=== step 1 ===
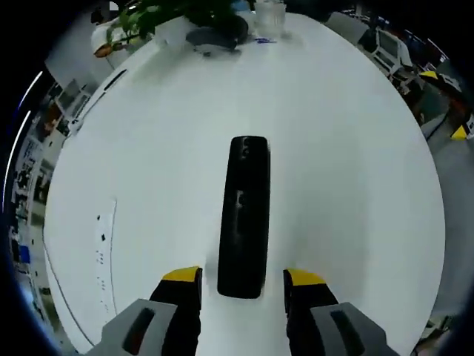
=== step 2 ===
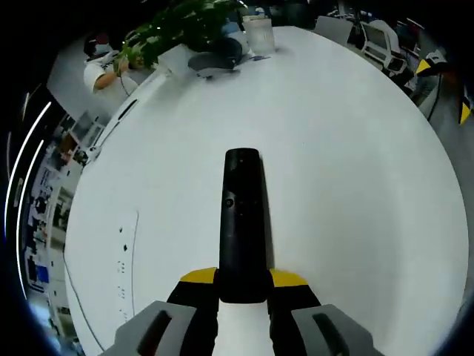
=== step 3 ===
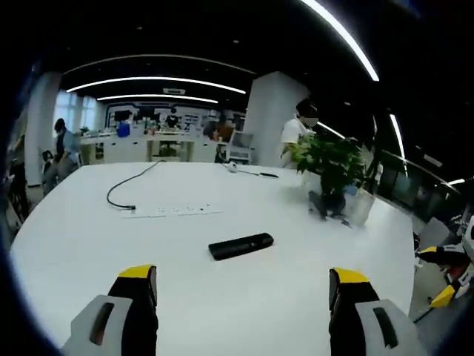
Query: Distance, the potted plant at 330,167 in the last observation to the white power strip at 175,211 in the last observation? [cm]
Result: Around 58.8cm.
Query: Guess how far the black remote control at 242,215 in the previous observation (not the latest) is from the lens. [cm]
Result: Roughly 13.0cm from the viewpoint.
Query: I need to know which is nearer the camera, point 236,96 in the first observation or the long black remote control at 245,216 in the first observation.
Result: The long black remote control at 245,216 in the first observation, it seems.
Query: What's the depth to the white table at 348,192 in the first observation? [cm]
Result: Estimated at 15.0cm.
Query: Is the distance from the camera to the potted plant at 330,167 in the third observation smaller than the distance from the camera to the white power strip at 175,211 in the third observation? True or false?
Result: False.
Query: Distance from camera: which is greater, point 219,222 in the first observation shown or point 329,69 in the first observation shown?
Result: Point 329,69 in the first observation shown, I'd say.
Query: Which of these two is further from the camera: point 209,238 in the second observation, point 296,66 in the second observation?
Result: That would be point 296,66 in the second observation.
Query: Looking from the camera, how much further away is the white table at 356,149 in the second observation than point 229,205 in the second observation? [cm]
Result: 2.2cm.
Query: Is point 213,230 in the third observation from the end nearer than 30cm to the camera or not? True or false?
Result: True.
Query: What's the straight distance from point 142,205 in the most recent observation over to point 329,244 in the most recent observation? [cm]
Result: 55.6cm
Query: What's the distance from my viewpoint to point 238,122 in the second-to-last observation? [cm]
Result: The camera is 22.1cm from point 238,122 in the second-to-last observation.
